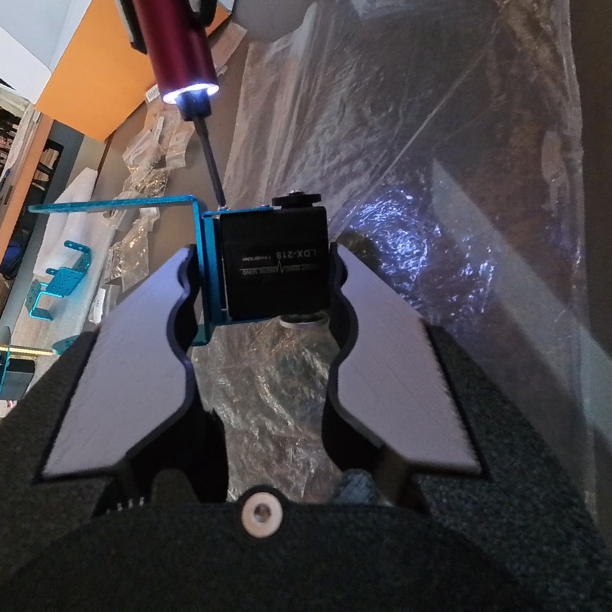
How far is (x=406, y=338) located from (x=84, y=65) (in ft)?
1.42

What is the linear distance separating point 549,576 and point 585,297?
0.07 meters

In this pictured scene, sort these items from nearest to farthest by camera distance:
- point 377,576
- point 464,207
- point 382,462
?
point 377,576
point 382,462
point 464,207

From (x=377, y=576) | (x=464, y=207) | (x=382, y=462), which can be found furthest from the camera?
(x=464, y=207)

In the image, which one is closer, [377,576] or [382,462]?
[377,576]

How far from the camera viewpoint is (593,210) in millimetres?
107

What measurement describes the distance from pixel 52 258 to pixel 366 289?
443 mm

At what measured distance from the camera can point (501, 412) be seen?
0.08 meters

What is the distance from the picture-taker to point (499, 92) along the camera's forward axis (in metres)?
0.13

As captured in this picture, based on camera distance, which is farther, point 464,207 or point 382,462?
point 464,207

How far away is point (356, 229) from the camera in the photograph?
0.509 ft

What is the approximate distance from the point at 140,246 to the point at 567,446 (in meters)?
0.29

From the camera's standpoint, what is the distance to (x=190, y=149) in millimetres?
276

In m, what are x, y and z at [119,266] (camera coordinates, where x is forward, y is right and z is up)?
(0.306, -0.170, 0.038)

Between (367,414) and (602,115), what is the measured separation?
0.367ft

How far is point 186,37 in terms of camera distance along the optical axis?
10.1 cm

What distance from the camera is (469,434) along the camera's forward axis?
0.07 meters

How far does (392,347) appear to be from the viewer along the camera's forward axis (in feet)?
0.29

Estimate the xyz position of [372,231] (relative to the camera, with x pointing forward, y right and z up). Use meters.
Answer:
(0.150, 0.027, 0.032)

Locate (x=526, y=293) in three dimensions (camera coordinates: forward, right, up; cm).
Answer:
(11.2, 6.3, 0.5)

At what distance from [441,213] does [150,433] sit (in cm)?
11.8

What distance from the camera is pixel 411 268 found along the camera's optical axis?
13.6cm
